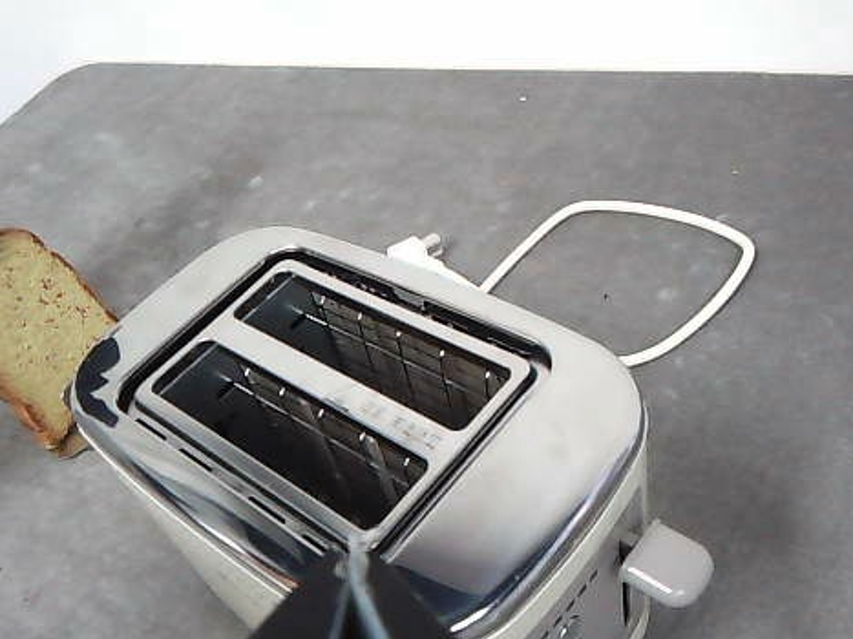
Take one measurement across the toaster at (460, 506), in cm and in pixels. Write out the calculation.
Actual size ≈ 29.4 cm
Endpoints: (130, 310), (649, 619)
Apparent size = √((649 − 130)² + (619 − 310)²) = 604 px
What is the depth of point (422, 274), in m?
0.374
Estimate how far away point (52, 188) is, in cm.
89.8
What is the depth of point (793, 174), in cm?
62.1
